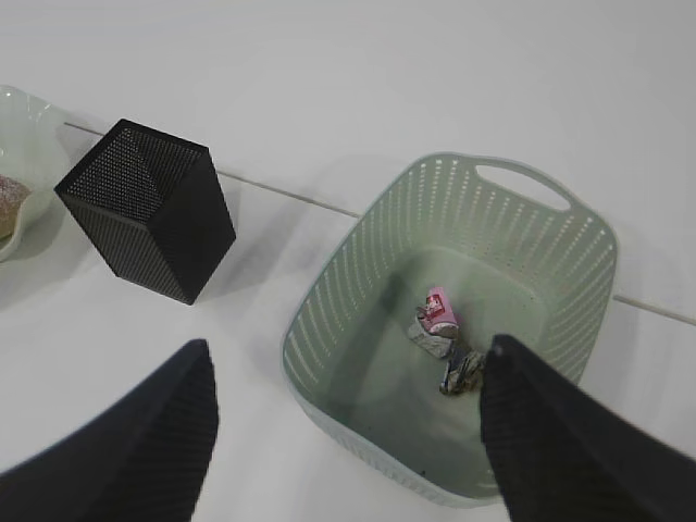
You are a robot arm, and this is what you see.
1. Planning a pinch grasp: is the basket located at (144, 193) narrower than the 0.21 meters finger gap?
yep
